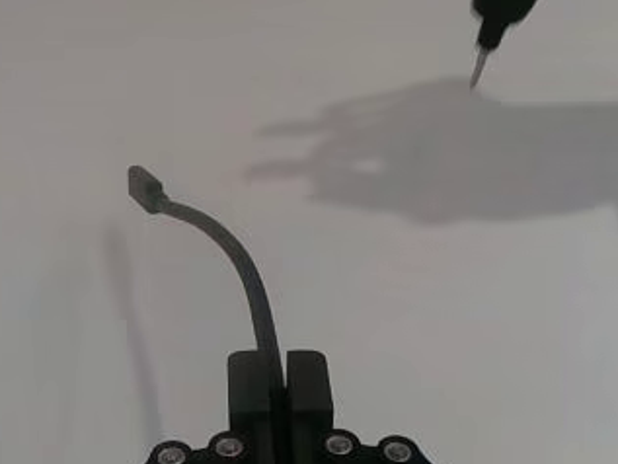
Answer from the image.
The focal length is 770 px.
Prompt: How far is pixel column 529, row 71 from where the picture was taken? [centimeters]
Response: That's 41.4 centimeters.

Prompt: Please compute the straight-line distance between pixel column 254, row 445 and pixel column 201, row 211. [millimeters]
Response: Estimated: 211 millimeters.

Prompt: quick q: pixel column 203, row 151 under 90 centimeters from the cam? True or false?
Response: True

